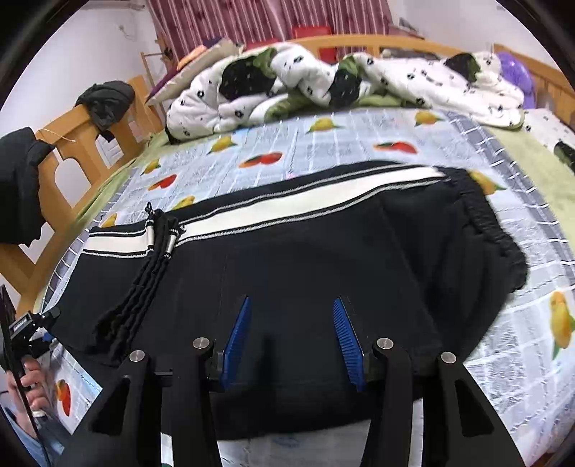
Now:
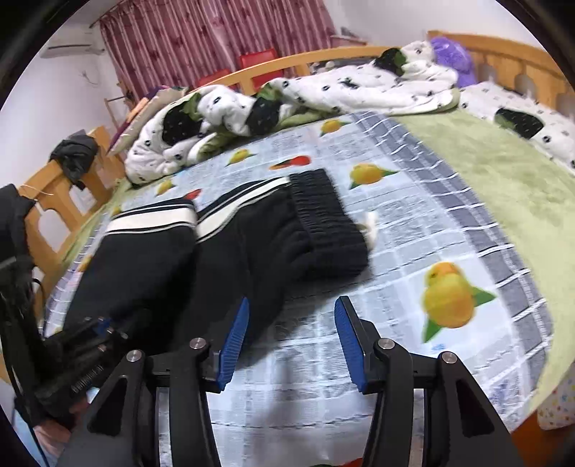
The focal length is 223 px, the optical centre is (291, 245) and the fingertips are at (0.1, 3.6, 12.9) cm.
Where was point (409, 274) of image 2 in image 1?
[539, 298]
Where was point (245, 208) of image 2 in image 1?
[391, 192]
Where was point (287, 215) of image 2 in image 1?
[464, 215]
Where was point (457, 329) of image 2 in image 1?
[564, 350]
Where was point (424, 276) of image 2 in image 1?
[548, 302]
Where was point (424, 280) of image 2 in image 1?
[549, 306]
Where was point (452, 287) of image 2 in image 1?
[562, 314]
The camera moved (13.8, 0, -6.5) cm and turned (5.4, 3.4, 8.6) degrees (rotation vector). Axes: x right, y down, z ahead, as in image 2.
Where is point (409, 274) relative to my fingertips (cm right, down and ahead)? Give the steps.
Match in image 1: (539, 298)
Lens distortion: too large to triangulate
Estimated depth ~ 18.0 cm
Right of the camera ~ 10.7 cm
Down from the camera ~ 2.7 cm
Offset = (right, down, depth) - fingertips = (10.7, 2.7, 18.0) - (0.1, 3.6, 12.9) = (10.6, -0.9, 5.1) cm
Would closing now pinch that exact spot? no
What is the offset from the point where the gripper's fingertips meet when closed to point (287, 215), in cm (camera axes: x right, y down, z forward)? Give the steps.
Match in image 1: (464, 215)
Lens distortion: too large to triangulate
Estimated depth ~ 21.8 cm
Right of the camera = (x - centre x) * depth / focal length = (287 - 291) * 21.8 / 223 = -0.4 cm
Down from the camera = (y - centre y) * depth / focal length = (215 - 245) * 21.8 / 223 = -2.9 cm
Offset = (right, down, depth) - fingertips = (-0.4, -2.9, 21.8) - (0.1, 3.6, 12.9) = (-0.5, -6.5, 8.9) cm
Would closing now pinch that exact spot? no
